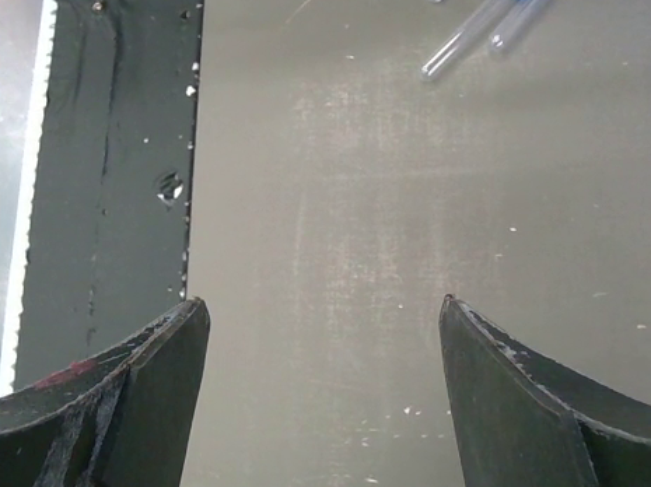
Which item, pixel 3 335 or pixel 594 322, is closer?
pixel 594 322

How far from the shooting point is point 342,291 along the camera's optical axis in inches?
12.22

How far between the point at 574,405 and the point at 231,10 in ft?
1.143

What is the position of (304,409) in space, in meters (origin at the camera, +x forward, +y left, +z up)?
(0.305, 0.012, -0.092)

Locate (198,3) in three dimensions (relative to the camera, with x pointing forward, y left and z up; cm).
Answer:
(36.9, 8.6, 16.2)

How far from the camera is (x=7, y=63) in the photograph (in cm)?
39.8

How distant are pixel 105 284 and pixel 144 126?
10.5 centimetres

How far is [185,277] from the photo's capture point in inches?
13.29

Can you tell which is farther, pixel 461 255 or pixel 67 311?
pixel 67 311

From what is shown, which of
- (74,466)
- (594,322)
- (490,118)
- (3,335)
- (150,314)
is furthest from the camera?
(3,335)

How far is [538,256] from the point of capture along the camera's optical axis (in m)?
0.286

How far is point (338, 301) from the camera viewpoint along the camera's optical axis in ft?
1.018

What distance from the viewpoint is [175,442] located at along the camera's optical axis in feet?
0.390

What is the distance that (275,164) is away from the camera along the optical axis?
0.335 metres

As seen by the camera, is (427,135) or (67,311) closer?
(427,135)

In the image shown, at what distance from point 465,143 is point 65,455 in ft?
0.899

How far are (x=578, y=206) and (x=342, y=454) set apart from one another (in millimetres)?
182

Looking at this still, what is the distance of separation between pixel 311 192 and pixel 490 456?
237 mm

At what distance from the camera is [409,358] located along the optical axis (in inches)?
11.60

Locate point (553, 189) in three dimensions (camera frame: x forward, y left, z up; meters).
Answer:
(0.289, -0.122, 0.029)

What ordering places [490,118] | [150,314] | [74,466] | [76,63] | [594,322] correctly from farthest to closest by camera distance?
[76,63], [150,314], [490,118], [594,322], [74,466]

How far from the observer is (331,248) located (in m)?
0.317

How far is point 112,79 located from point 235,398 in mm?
228
